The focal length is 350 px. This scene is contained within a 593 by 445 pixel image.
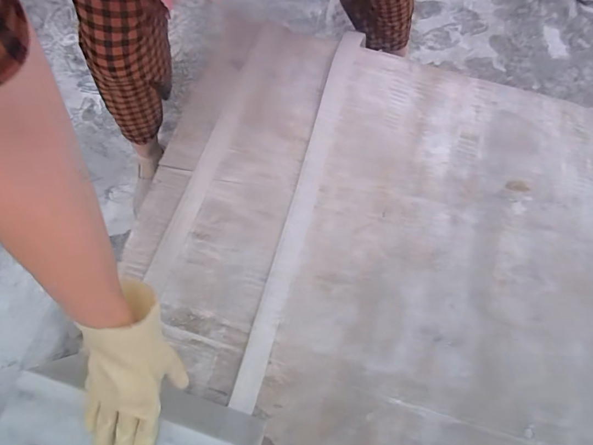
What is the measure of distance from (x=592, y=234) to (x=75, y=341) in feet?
3.31

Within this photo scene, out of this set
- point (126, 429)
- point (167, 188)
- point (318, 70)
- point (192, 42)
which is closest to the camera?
point (126, 429)

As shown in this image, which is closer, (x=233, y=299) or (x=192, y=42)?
(x=233, y=299)

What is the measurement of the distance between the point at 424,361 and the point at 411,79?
1.625 ft

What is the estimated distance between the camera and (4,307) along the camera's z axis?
0.77 m

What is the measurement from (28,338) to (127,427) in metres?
0.53

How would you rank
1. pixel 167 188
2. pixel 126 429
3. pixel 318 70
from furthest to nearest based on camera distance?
pixel 318 70 → pixel 167 188 → pixel 126 429

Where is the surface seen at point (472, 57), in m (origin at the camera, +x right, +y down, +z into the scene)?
(0.507, -0.474, 1.011)

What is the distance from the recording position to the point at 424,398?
0.52 m

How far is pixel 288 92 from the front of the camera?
663mm

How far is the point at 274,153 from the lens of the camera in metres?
0.62

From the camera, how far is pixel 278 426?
19.88 inches

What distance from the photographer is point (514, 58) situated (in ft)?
3.29

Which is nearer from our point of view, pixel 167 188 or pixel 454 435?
pixel 454 435

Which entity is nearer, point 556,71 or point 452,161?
point 452,161

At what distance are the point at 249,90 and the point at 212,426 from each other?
1.861 ft

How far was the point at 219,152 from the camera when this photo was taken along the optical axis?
61.7 centimetres

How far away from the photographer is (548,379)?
52.8cm

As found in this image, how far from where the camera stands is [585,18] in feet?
3.47

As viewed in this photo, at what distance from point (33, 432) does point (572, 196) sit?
33.97 inches

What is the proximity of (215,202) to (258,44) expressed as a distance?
0.36 m

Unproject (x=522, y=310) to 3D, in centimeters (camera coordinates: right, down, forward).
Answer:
(35.8, 13.9, 55.6)

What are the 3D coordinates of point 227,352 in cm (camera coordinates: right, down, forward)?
(-10.5, 19.6, 53.0)
